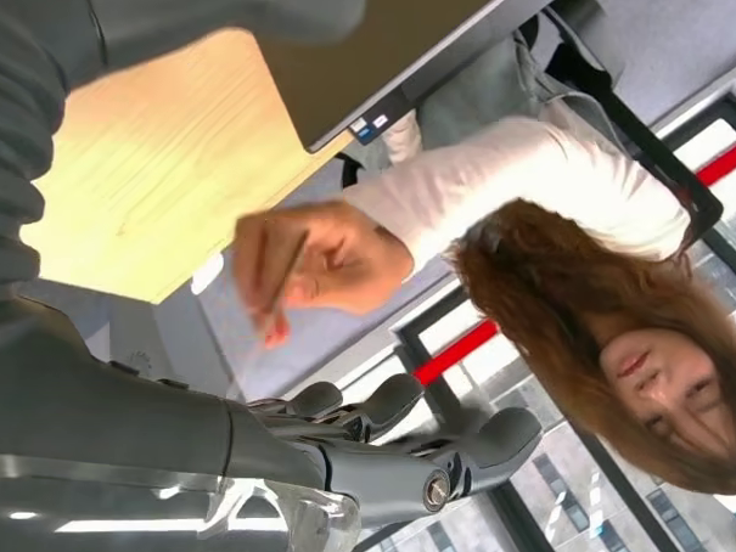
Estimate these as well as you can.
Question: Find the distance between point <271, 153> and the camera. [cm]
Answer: 62.8 cm

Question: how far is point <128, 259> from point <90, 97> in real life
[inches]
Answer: 9.2 in

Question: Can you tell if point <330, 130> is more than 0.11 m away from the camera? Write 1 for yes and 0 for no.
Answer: 1

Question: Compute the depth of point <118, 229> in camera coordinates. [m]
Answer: 0.596 m

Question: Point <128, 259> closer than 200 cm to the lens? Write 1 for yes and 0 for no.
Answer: 1

